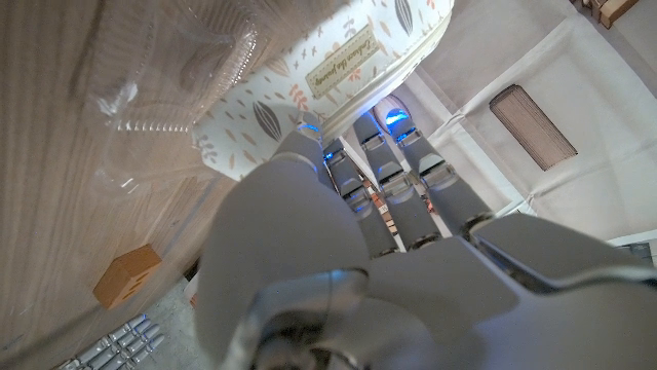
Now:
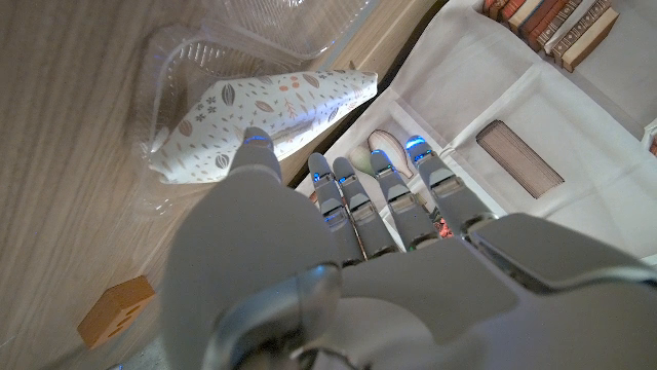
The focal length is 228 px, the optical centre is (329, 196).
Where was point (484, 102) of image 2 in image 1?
[503, 63]
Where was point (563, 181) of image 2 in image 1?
[575, 153]
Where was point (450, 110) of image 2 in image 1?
[464, 71]
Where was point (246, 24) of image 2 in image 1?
out of view
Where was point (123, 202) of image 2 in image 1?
[116, 183]
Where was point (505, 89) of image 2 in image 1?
[529, 49]
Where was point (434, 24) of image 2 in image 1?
out of view
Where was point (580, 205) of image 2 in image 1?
[589, 178]
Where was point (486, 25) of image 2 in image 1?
out of view
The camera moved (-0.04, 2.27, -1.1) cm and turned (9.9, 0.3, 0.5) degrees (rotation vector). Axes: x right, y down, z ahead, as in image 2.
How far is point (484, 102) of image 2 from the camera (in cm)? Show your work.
Match in image 1: (503, 63)
Lens distortion: small, but non-square pixels can throw off triangulation
Depth ~ 43.2 cm
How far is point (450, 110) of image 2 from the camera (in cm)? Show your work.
Match in image 1: (464, 71)
Lens distortion: small, but non-square pixels can throw off triangulation
Depth ~ 46.1 cm
